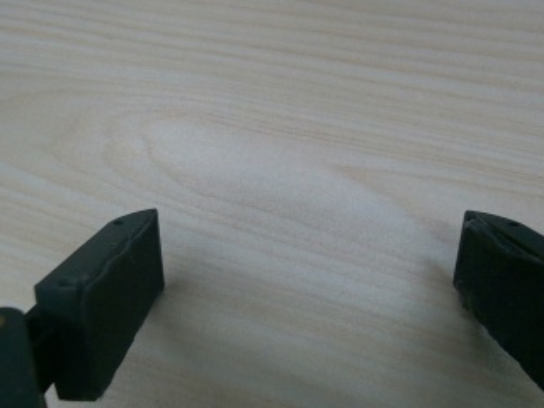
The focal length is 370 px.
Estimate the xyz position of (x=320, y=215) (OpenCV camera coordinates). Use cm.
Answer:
(1.5, 0.3, 11.2)

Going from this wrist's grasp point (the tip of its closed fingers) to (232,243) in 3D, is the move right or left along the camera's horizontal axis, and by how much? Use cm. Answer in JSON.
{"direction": "left", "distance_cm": 2.1}

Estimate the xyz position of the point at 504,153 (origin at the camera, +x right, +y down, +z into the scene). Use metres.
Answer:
(0.077, -0.017, 0.121)

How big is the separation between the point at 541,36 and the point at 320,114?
0.331 ft

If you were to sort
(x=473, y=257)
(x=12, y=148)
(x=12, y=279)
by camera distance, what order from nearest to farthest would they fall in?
(x=473, y=257), (x=12, y=279), (x=12, y=148)

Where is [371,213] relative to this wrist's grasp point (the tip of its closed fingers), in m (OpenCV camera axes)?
(0.020, -0.004, -0.001)

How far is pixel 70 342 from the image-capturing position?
5.9 cm

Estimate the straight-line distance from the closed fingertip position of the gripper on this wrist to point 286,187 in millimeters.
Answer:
13

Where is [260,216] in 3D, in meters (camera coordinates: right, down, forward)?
(-0.003, 0.004, 0.112)

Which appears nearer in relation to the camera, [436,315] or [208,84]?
[436,315]

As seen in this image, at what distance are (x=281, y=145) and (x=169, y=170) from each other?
0.038 m

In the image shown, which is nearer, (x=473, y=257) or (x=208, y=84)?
(x=473, y=257)

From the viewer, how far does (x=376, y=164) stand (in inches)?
4.73

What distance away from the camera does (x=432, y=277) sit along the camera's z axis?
10.1 cm

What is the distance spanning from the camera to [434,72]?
5.50 inches

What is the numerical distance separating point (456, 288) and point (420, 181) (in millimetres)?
35

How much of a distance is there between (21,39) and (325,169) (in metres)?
0.142

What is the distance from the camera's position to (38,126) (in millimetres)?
132

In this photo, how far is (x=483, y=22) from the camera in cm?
15.3

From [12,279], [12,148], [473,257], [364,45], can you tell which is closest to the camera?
[473,257]

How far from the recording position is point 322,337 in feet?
0.311

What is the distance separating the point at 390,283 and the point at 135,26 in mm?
146

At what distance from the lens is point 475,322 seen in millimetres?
95

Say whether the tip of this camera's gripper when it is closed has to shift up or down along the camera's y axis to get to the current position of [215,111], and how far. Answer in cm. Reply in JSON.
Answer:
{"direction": "up", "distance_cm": 4.0}

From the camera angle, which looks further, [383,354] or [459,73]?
[459,73]

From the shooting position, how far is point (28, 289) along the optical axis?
103 mm

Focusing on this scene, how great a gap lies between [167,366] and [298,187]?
0.204ft
